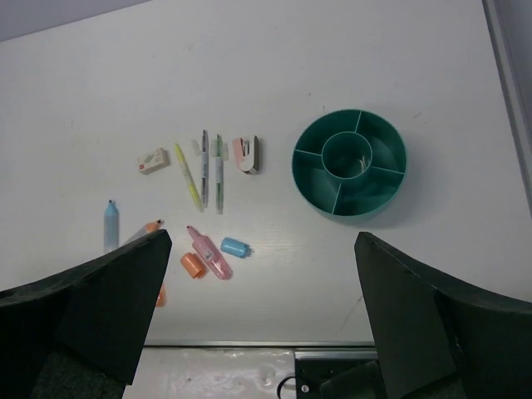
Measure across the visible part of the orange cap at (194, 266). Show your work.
True size ≈ 4.7 cm
Edges: (185, 254), (202, 276)
Apparent size = √((202 − 185)² + (276 − 254)²) = 28 px
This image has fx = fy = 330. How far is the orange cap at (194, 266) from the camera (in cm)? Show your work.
Distance from the camera = focal length × true size / apparent size = 330 × 4.7 / 28 = 55.4 cm
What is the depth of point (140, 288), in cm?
11.9
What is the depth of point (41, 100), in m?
0.726
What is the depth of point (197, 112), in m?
0.614
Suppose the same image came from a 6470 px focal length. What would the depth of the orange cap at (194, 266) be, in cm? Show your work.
Distance from the camera = focal length × true size / apparent size = 6470 × 4.7 / 28 = 1086.0 cm
